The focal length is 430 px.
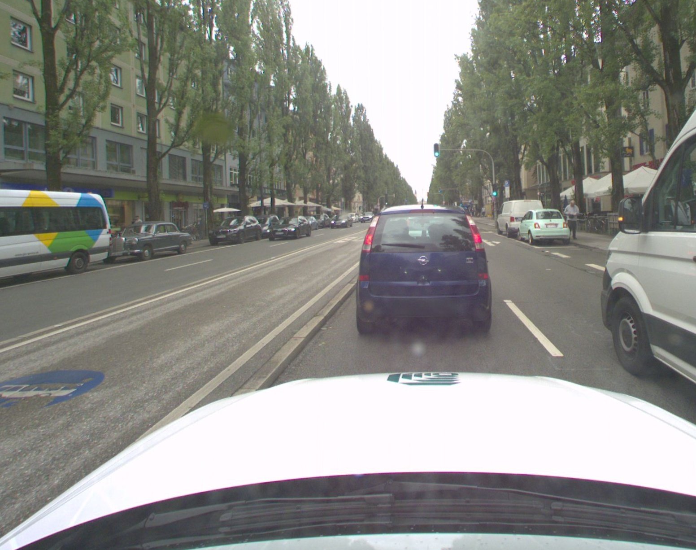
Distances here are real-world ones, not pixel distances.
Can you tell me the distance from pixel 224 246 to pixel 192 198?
1977cm

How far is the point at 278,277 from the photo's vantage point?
10092 mm

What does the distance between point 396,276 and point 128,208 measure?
3549cm

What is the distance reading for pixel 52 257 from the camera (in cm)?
1421

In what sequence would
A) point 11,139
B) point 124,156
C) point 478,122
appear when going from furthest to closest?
1. point 478,122
2. point 124,156
3. point 11,139

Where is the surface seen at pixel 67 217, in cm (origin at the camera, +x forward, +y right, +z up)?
(1473, -836, 185)

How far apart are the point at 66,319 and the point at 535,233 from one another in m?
15.0

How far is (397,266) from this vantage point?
5.09m

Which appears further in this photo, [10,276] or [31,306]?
[10,276]

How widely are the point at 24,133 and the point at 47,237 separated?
17.1 metres

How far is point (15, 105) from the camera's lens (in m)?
26.1

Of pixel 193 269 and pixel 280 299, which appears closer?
pixel 280 299

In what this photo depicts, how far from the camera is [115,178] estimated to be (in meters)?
30.8

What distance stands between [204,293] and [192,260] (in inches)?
372

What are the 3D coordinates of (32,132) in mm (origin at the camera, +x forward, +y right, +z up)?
(28397, -18479, 8599)

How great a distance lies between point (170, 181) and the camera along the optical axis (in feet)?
121

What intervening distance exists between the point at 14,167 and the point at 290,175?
31.3 meters

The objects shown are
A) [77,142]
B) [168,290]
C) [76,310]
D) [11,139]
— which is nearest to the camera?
[76,310]

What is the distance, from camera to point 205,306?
24.5ft

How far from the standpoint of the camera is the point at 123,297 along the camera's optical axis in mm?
9716

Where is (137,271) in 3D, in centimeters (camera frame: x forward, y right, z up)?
(1496, -638, 23)

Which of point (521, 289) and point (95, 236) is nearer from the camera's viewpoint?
point (521, 289)

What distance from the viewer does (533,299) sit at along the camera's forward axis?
702 cm
